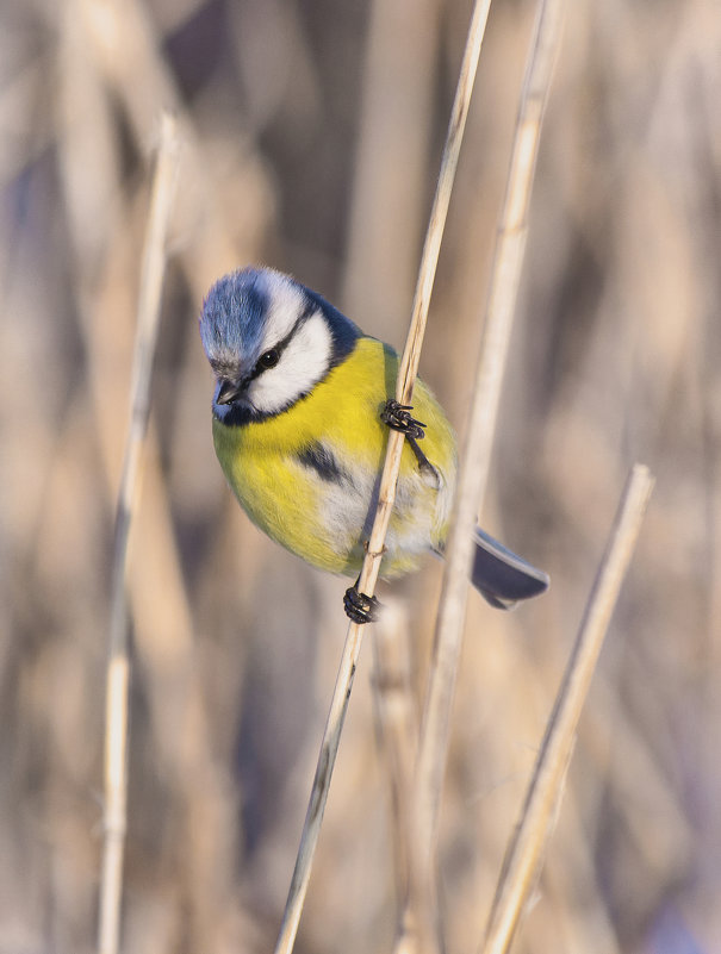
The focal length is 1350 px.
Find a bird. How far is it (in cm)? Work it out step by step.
Pixel: (333, 438)
Edges: (209, 291), (499, 608)
Span in pixels = √((499 − 209)² + (608 − 291)²) = 430 px
Physical span ≈ 9.0 cm
Distance from the camera = focal length × physical span ÷ span in pixels = 1350 × 9.0 ÷ 430 = 28.3 cm
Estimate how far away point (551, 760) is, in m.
0.240
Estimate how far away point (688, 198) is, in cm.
36.0
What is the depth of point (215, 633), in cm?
38.0
